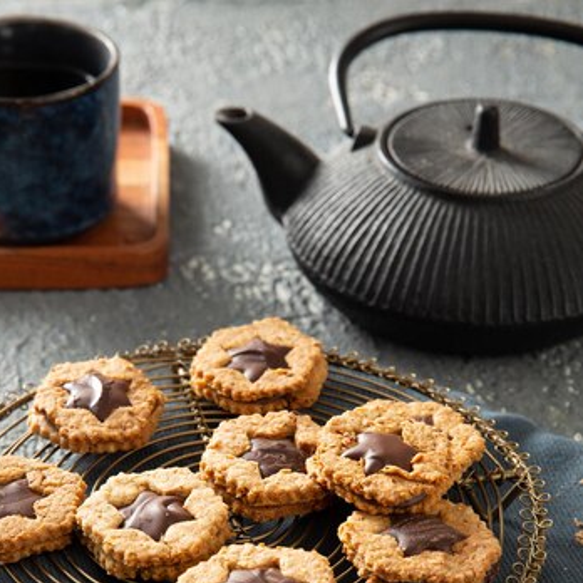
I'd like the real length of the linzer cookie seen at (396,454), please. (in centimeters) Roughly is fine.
7 cm

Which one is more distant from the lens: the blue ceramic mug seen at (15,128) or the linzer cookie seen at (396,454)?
The blue ceramic mug

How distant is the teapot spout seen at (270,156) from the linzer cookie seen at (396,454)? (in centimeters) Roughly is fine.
20 cm

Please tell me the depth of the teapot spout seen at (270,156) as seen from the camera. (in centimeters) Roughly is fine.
89 cm

